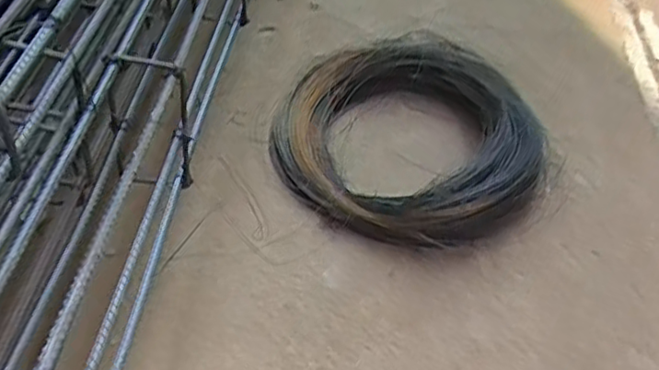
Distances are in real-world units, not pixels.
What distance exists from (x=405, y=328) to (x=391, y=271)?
7.4cm

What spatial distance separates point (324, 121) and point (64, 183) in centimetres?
36.6

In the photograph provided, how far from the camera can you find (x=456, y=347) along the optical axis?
2.190ft

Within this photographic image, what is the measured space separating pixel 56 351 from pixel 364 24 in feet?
3.00

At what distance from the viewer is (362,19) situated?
1187 mm

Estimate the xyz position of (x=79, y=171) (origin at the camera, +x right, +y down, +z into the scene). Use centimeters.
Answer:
(-23.0, -1.2, 60.5)

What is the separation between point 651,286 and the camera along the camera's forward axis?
0.72m

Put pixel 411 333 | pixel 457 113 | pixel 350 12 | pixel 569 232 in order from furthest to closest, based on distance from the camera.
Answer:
pixel 350 12 → pixel 457 113 → pixel 569 232 → pixel 411 333

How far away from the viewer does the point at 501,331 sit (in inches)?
26.80

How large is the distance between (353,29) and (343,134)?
23.4 cm

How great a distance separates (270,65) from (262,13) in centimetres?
16.8

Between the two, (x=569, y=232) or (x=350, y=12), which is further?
(x=350, y=12)

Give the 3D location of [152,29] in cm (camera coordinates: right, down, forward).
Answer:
(-22.5, -19.7, 83.7)

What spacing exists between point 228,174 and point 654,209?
20.77 inches

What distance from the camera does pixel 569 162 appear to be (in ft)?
2.82

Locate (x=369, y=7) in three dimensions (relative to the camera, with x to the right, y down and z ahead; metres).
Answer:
(0.073, -0.325, 1.208)

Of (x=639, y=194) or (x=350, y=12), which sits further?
(x=350, y=12)

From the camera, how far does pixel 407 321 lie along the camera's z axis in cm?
68.6

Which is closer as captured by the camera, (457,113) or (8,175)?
(8,175)

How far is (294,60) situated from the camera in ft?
3.29

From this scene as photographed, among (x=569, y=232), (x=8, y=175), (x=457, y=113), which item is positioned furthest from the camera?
(x=457, y=113)

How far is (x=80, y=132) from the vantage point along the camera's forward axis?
49.2cm

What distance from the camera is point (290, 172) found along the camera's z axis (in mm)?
814
